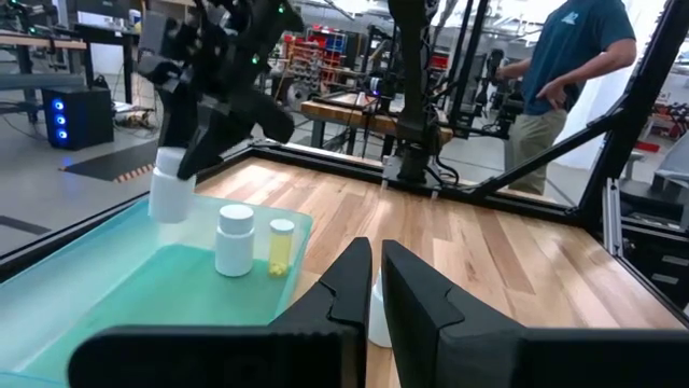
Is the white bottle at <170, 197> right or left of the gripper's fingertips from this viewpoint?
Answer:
left
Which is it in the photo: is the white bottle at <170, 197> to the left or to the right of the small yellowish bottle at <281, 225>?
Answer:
left
